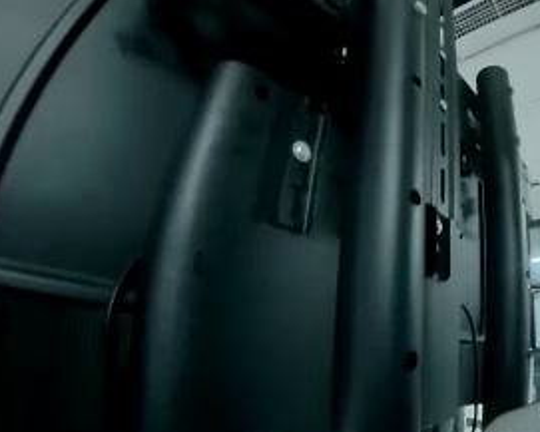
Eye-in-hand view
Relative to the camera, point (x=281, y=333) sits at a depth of 8.4 inches.
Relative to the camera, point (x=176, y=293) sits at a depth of 7.8 inches.
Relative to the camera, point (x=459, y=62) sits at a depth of 57.7 inches.
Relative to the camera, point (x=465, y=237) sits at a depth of 14.6 inches.
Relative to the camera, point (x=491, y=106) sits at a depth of 13.2 inches.
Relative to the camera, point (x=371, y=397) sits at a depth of 4.8 inches.
